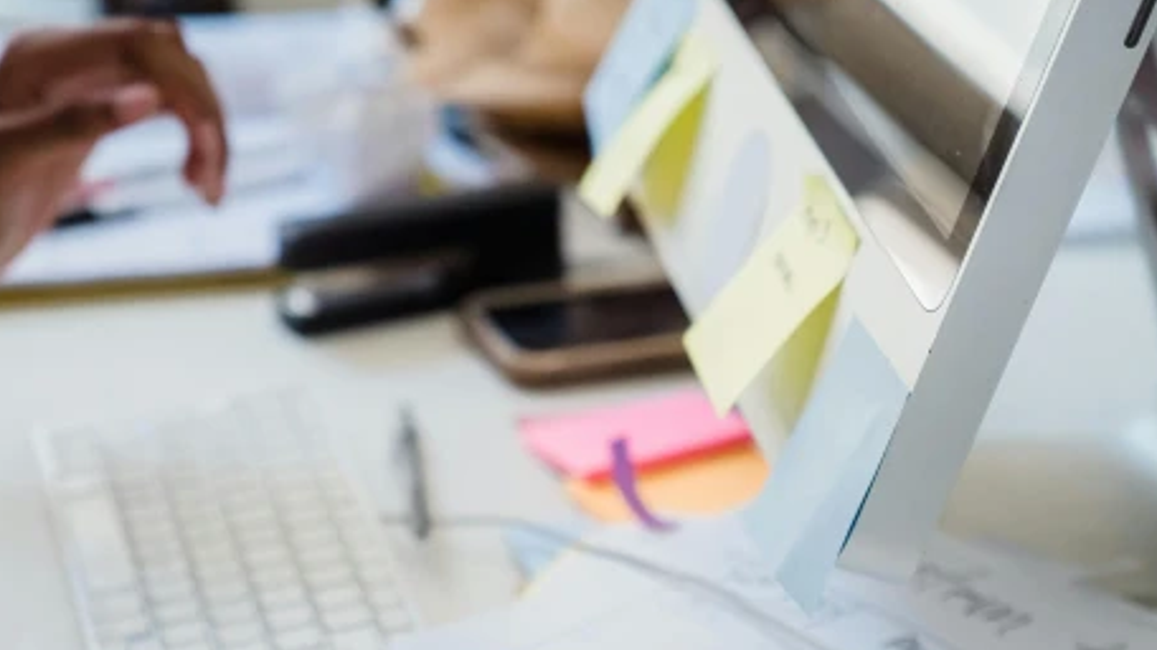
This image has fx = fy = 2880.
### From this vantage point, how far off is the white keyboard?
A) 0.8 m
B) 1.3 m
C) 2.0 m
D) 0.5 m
B

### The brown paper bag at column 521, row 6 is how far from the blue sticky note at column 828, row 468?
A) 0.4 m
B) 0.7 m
B

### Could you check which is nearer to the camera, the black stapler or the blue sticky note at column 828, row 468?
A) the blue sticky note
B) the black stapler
A

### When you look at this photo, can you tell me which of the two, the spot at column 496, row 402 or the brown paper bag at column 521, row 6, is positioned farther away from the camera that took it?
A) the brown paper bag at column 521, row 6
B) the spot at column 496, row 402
A

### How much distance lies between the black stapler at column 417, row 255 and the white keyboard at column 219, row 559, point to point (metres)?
0.3 m.

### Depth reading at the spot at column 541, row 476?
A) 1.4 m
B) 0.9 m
A

